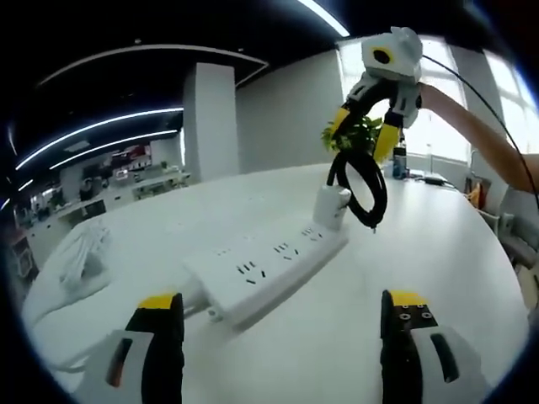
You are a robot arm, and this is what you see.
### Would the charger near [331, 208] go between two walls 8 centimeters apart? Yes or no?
Yes

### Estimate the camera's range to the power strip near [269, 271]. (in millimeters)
That's 153 millimeters.

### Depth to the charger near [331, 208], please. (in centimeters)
About 21 centimeters.

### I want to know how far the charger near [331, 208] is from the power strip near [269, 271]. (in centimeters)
Best guess: 11 centimeters.

